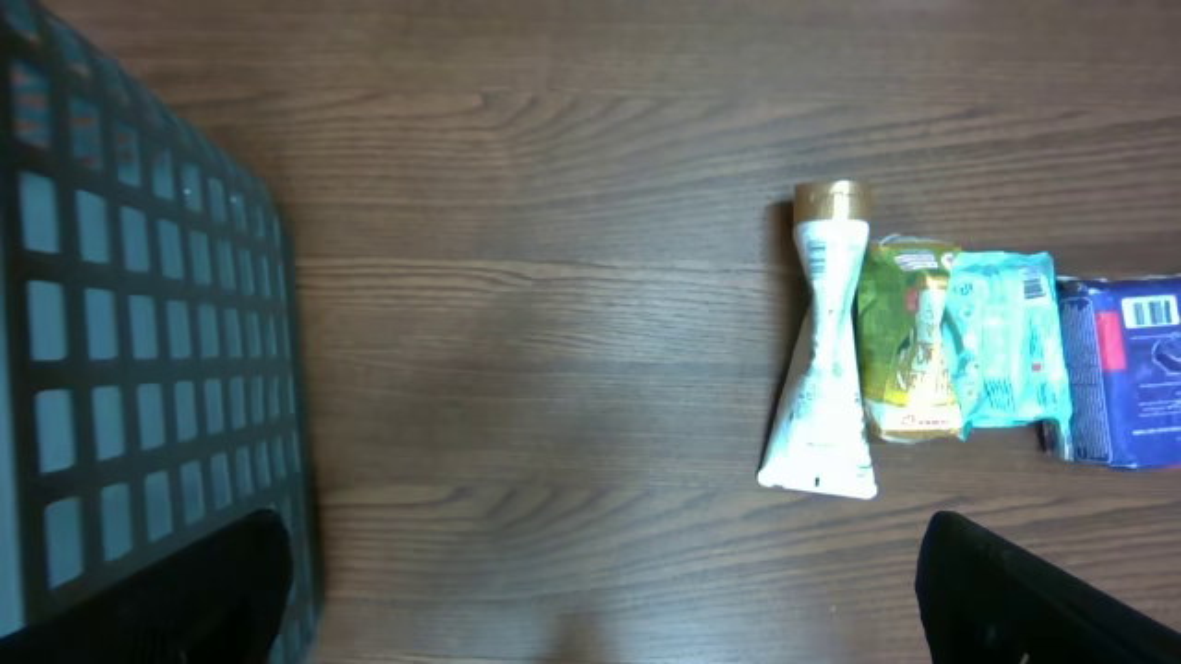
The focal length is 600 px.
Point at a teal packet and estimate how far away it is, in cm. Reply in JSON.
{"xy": [1002, 329], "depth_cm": 40.7}
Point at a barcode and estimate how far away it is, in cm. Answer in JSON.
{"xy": [1150, 312], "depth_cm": 37.8}
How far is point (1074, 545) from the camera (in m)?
0.428
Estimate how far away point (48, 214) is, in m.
0.200
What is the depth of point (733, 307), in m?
0.435
